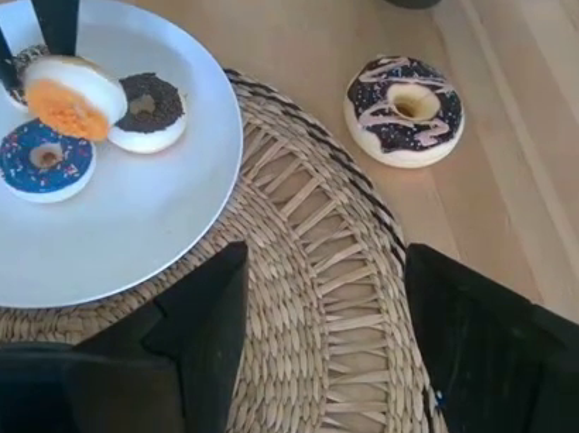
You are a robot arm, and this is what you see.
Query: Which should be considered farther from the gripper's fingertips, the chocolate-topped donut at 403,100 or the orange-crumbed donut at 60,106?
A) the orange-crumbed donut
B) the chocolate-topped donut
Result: B)
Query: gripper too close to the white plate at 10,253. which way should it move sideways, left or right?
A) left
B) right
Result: B)
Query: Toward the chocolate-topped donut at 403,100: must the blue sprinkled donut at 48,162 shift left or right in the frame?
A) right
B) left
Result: A)
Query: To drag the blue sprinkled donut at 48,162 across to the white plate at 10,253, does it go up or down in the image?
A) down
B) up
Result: A)
